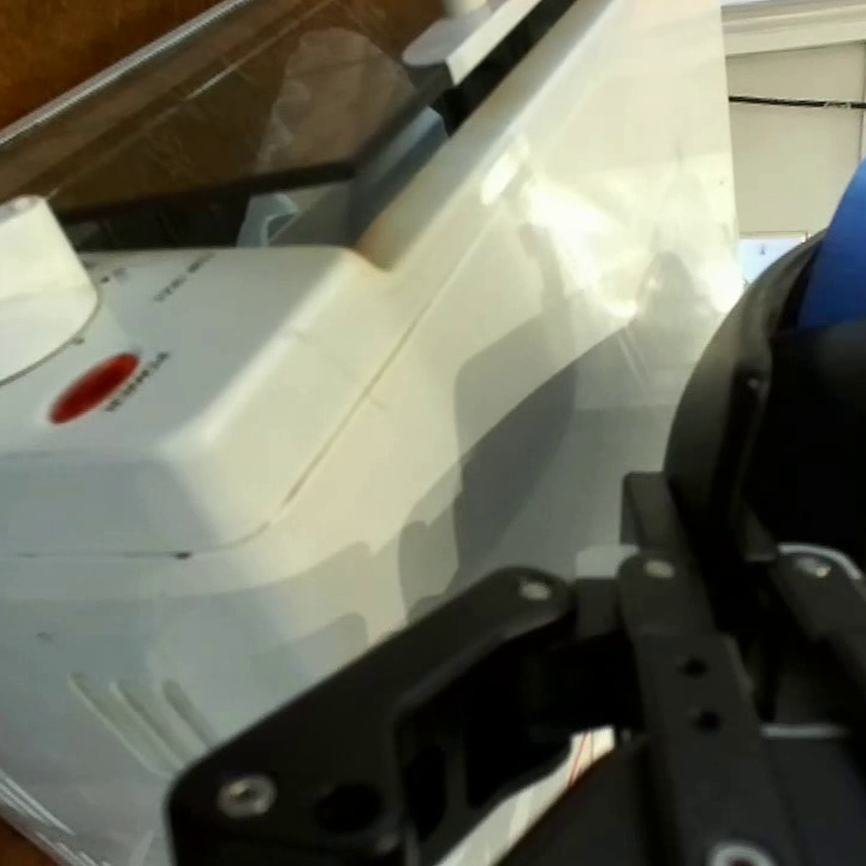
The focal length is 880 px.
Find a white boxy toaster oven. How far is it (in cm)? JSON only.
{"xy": [244, 481], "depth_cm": 12.5}
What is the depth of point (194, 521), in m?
0.124
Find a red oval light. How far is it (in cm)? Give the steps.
Position in the image: (93, 387)
Edges: (53, 422), (132, 355)
Apparent size = √((132 − 53)² + (422 − 355)²) = 104 px
True size ≈ 1.6 cm
Distance from the camera = focal length × true size / apparent size = 880 × 1.6 / 104 = 13.5 cm
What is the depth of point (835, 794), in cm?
8.7
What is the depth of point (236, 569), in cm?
13.0
